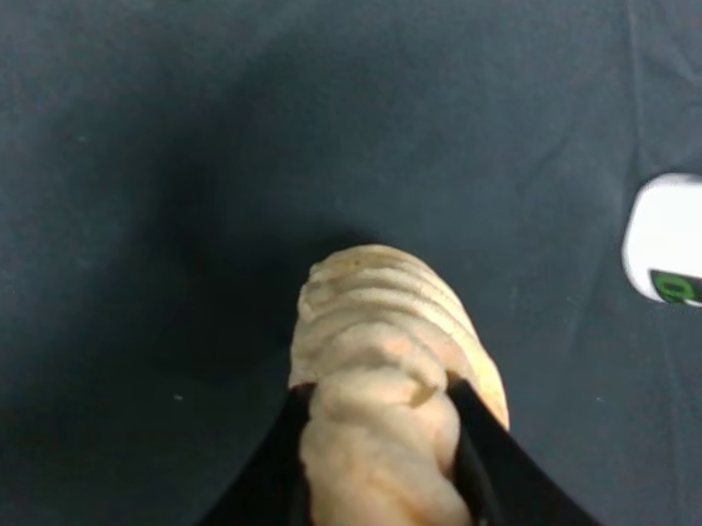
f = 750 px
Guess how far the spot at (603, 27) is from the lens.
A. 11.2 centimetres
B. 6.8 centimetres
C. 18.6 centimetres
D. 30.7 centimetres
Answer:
D
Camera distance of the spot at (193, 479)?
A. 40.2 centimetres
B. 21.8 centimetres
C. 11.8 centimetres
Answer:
B
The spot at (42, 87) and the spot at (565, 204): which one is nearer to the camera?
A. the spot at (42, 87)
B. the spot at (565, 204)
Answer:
A
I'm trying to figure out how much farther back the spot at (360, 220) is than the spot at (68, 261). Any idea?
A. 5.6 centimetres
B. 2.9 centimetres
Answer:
A
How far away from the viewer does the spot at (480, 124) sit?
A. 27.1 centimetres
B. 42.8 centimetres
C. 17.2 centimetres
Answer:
A
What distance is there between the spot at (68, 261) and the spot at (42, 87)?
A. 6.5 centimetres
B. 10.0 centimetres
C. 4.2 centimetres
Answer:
C
